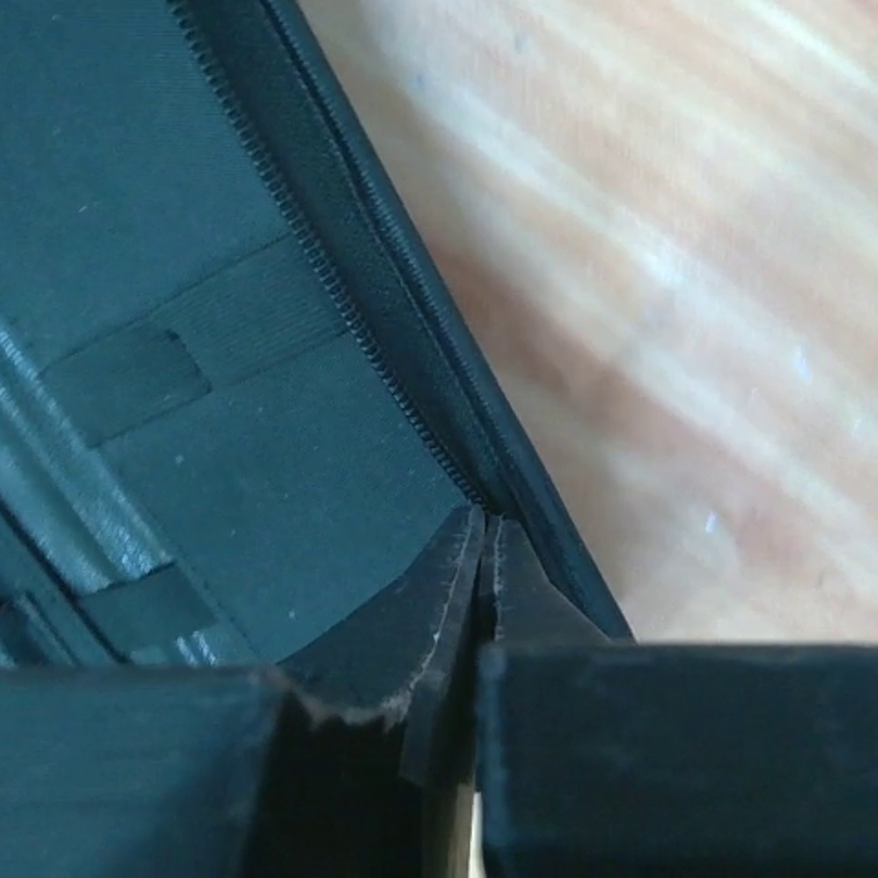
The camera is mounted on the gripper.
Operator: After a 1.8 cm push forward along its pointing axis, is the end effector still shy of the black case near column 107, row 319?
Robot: yep
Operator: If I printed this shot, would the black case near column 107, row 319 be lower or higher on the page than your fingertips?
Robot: higher
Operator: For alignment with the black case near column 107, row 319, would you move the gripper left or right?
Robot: left
